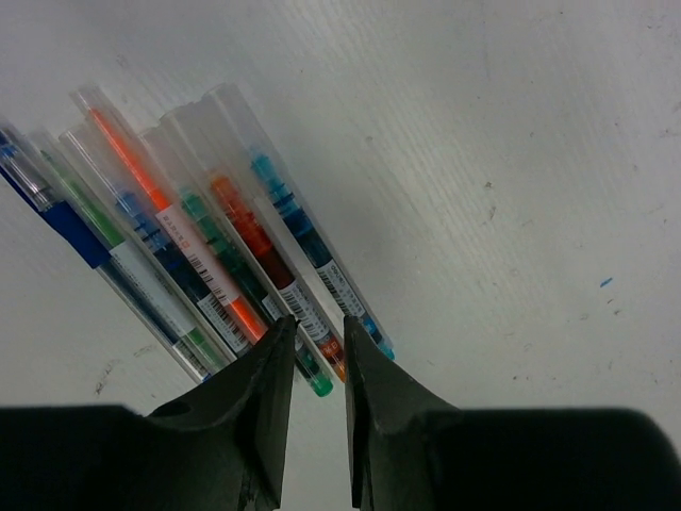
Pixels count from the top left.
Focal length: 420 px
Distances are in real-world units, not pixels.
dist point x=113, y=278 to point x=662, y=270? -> roughly 25.2cm
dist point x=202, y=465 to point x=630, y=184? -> roughly 20.2cm
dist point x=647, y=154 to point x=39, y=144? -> roughly 25.3cm
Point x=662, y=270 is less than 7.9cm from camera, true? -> No.
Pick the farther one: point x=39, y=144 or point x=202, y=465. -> Point x=39, y=144, I'd say.
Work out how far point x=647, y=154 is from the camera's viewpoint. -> Roughly 17.7cm from the viewpoint.
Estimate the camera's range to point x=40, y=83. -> Approximately 15.8cm.
